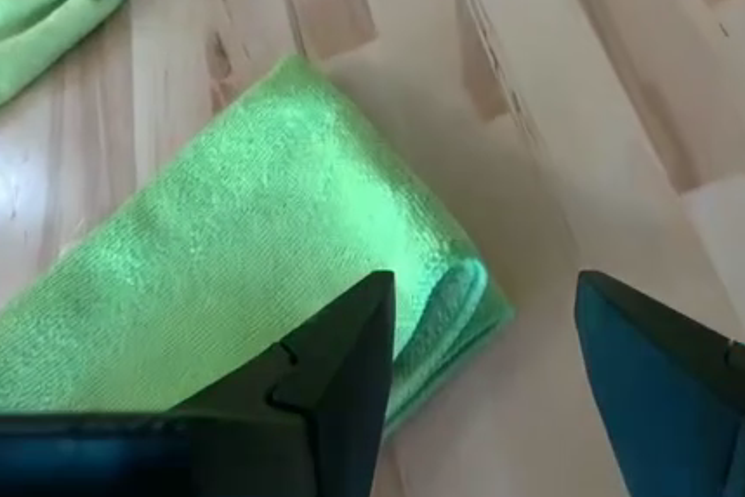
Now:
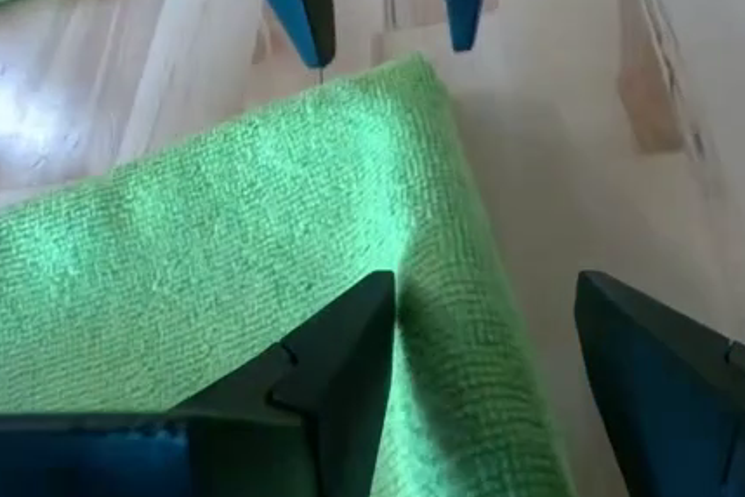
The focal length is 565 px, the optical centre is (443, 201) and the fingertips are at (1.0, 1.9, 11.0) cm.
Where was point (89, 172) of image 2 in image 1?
[119, 206]
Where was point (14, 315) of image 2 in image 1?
[112, 305]
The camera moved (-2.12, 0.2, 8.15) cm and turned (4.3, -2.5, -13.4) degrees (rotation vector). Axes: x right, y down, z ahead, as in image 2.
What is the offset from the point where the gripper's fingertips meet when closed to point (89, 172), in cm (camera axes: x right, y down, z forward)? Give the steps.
Match in image 1: (119, 206)
Lens distortion: small
Without the rotation = (119, 206) rotated by (-4.3, 2.5, 13.4) degrees = (154, 177)
Shift in x = 154 - 89 = 65 px
Pixels from centre = 154 - 443 = -289 px
Depth = (focal length * move right - pixels from centre * move ahead) / shift = (565 * (-2.12) - (-289) * 8.15) / 65 = (-1197.8 - (-2355.35)) / 65 = 1157.55 / 65 = 17.8 cm
Right of the camera = (x - centre x) * depth / focal length = (89 - 443) * 17.8 / 565 = -11.2 cm
Down from the camera = (y - centre y) * depth / focal length = (172 - 201) * 17.8 / 565 = -0.9 cm
Offset = (right, down, depth) - fingertips = (-11.2, -0.9, 17.8) - (1.0, 1.9, 11.0) = (-12.2, -2.8, 6.8) cm
Would closing now pinch that exact spot? no
